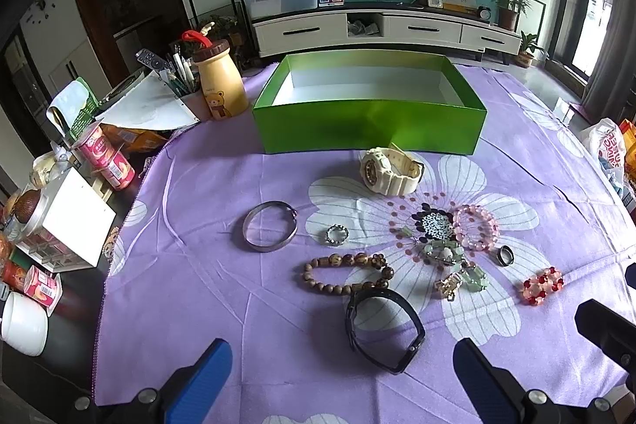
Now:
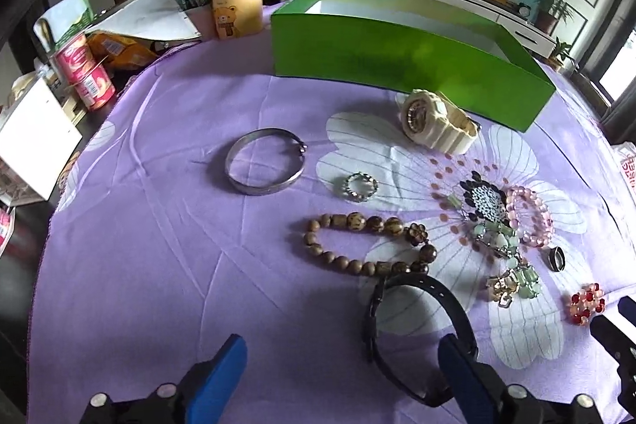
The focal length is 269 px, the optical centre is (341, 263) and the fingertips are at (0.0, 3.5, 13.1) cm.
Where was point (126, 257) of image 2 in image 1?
[183, 305]
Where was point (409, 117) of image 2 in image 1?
[367, 173]
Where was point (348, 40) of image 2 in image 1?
[314, 118]
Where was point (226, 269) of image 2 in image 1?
[255, 305]
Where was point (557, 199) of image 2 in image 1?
[506, 205]
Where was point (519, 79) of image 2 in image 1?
[456, 114]
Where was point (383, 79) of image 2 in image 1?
[347, 141]
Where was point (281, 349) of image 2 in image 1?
[296, 350]
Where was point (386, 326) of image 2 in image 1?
[364, 325]
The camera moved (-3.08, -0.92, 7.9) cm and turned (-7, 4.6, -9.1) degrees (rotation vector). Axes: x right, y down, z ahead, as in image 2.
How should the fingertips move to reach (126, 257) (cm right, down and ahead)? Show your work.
In image 1: (183, 305)
Lens distortion: too large to triangulate
Depth ≈ 14.6 cm
Right of the camera ≈ -15.2 cm
Down from the camera ≈ -0.4 cm
Offset = (right, down, depth) - fingertips = (-15.2, -0.4, 14.6) - (0.0, 3.5, 13.1) = (-15.2, -3.9, 1.5) cm
Would closing now pinch that exact spot? no
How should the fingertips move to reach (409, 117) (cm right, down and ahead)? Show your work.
In image 1: (367, 173)
Lens distortion: too large to triangulate
Depth ≈ 18.9 cm
Right of the camera ≈ 5.5 cm
Down from the camera ≈ -11.7 cm
Offset = (right, down, depth) - fingertips = (5.5, -11.7, 18.9) - (0.0, 3.5, 13.1) = (5.5, -15.2, 5.8) cm
Would closing now pinch that exact spot? no
